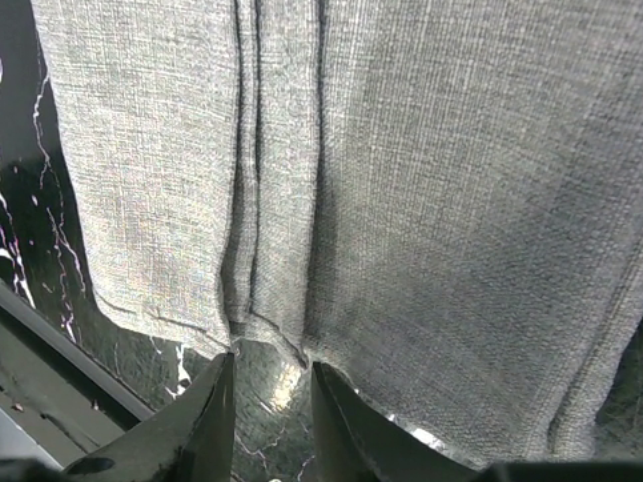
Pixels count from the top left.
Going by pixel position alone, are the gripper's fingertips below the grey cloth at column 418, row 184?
Yes.
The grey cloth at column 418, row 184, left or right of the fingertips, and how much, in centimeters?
The lateral move that lines the hand up with the grey cloth at column 418, row 184 is 3.4 cm to the right.
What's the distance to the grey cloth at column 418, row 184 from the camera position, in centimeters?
Along the camera's viewing axis, the grey cloth at column 418, row 184 is 11.7 cm out.
